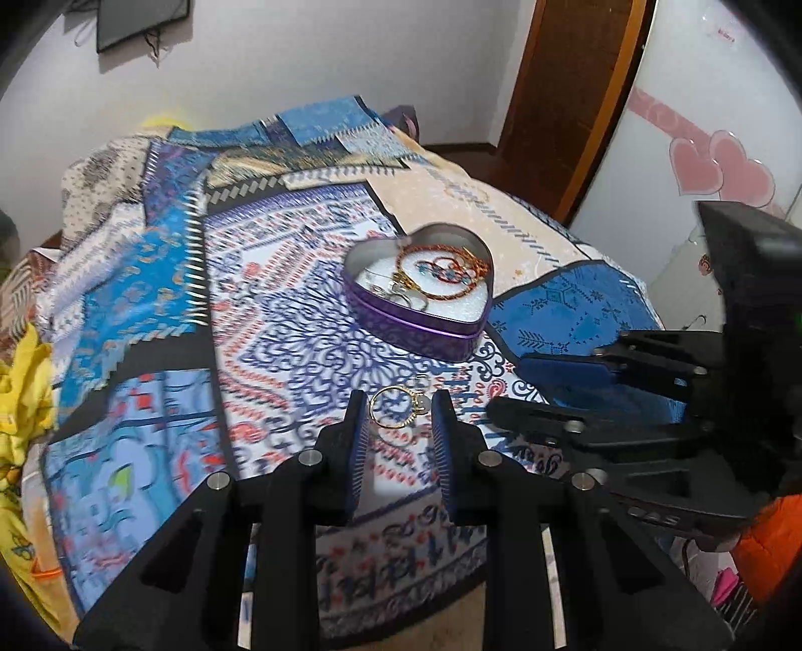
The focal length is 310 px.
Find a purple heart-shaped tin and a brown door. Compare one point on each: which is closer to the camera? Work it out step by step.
Purple heart-shaped tin: at (426, 332), depth ≈ 17.0 cm
Brown door: at (566, 100), depth ≈ 127.3 cm
Depths: 17.0 < 127.3
Closer: purple heart-shaped tin
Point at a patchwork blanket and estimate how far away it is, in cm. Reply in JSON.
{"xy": [281, 320], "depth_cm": 19.0}
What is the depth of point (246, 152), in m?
0.293
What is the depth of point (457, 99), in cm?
153.3
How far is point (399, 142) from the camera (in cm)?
59.8
